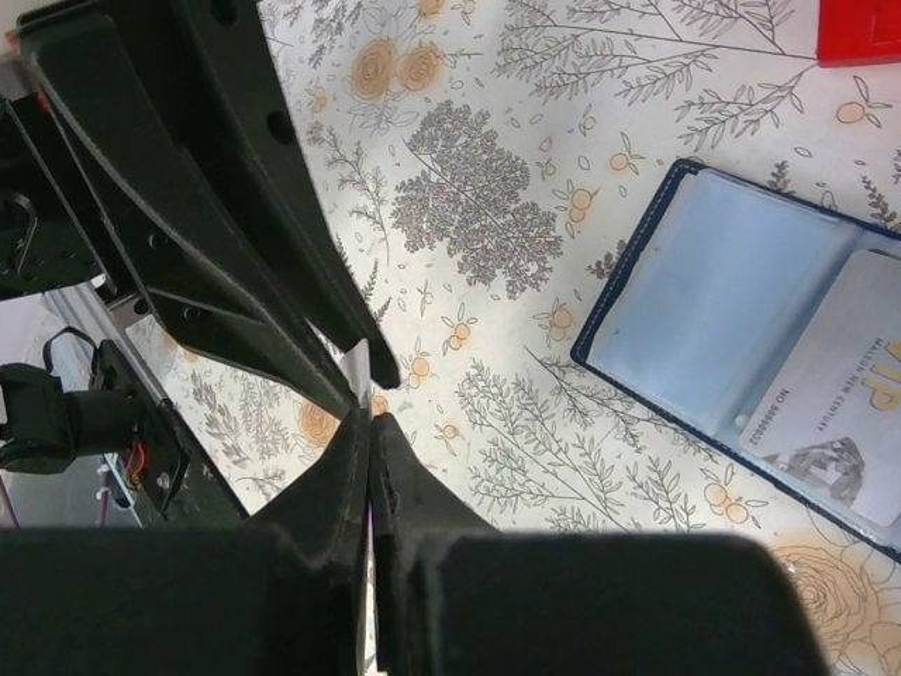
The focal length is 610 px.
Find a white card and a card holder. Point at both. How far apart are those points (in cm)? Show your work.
White card: pixel (856, 423), depth ~ 21.9 cm
Card holder: pixel (745, 268), depth ~ 24.5 cm
Offset in the image plane ~ 6.5 cm
Depth offset = 24.5 - 21.9 = 2.6 cm
Total distance = sqrt(offset in the image plane**2 + depth offset**2) = sqrt(6.5**2 + 2.6**2) = 7.0 cm
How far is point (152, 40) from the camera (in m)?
0.16
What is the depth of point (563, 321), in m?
0.31
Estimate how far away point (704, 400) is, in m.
0.26
